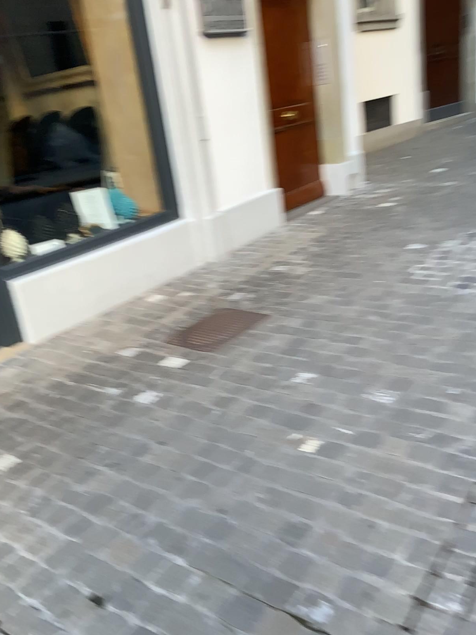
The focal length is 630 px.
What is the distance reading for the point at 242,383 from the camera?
2813mm

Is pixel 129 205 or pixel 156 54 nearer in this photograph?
pixel 156 54

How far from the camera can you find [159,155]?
4.34 m

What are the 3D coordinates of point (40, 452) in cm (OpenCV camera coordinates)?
(-77, 53, 246)

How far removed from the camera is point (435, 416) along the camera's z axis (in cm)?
236

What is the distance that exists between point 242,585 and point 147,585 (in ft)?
0.87

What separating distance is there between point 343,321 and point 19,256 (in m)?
1.84

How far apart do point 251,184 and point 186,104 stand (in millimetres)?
905

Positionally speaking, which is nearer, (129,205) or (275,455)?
(275,455)

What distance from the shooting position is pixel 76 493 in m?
2.18

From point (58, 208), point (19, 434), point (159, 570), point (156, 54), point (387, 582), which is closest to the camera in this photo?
point (387, 582)

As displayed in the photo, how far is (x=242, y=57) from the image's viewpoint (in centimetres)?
461

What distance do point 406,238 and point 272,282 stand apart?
3.78 ft

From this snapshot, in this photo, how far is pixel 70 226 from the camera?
4.26 m

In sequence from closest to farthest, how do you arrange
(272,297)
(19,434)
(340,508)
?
(340,508), (19,434), (272,297)

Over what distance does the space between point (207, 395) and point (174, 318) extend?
0.98m

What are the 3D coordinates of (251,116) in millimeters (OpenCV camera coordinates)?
(104, -1528, 4831)

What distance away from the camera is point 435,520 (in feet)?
6.06

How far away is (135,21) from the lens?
408 centimetres

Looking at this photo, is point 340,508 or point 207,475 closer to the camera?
point 340,508

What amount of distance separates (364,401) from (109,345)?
4.88 feet

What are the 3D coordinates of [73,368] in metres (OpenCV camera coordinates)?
(-0.82, 0.26, 3.15)

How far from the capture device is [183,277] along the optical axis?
4.35 meters
